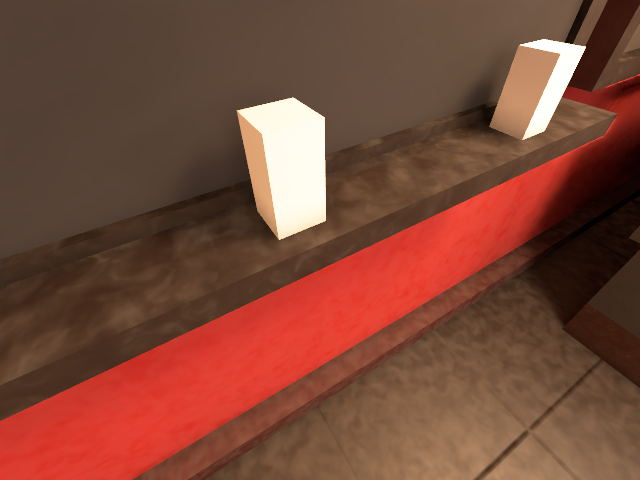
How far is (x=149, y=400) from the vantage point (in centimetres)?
69.7

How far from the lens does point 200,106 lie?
0.311 meters

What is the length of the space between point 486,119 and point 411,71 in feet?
0.695

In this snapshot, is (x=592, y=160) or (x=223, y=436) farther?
(x=592, y=160)

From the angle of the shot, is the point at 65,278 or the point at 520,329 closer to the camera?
the point at 65,278

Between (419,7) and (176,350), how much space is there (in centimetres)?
71.2

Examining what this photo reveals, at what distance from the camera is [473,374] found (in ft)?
3.752

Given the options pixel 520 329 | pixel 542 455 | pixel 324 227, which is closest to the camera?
pixel 324 227

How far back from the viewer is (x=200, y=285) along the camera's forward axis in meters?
0.294

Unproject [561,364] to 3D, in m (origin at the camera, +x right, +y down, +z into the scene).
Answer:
(0.905, 0.466, 1.162)

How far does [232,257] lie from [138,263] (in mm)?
95

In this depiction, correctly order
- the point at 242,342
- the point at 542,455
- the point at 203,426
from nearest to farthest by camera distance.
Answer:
the point at 242,342, the point at 203,426, the point at 542,455

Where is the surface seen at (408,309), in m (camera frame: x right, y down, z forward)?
(0.346, 0.271, 1.212)

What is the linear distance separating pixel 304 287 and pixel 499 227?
0.875m

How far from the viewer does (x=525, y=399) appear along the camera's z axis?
1078 mm

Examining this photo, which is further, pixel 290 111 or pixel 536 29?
pixel 536 29

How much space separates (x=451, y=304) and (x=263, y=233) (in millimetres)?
1124

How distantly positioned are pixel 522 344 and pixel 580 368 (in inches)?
7.62

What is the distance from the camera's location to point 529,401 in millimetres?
1073

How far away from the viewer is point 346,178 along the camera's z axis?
1.384 feet

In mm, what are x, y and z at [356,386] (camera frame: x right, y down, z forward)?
(132, 530, 1123)

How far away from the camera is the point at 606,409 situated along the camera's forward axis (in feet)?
3.441

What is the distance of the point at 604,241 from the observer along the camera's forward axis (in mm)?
1622
